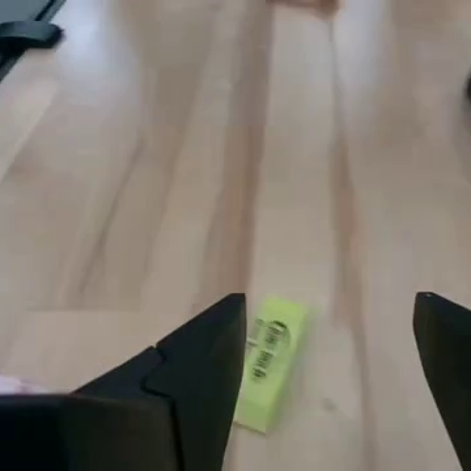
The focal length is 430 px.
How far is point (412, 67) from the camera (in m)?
0.286
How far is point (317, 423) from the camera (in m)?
0.149
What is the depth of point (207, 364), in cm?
7.2
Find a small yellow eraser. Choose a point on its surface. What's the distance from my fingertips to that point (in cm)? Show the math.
Where the fingertips would meet: pixel (329, 308), depth ≈ 10.9 cm
Small yellow eraser: pixel (281, 318), depth ≈ 16.9 cm
Ahead = object depth − fingertip depth = 16.9 − 10.9 = 6.0 cm
Right of the fingertips ≈ -1.3 cm
Down from the fingertips ≈ 1.4 cm
Straight-line distance = √(ahead² + right² + down²) = √(6.0² + (-1.3)² + 1.4²) = 6.3 cm
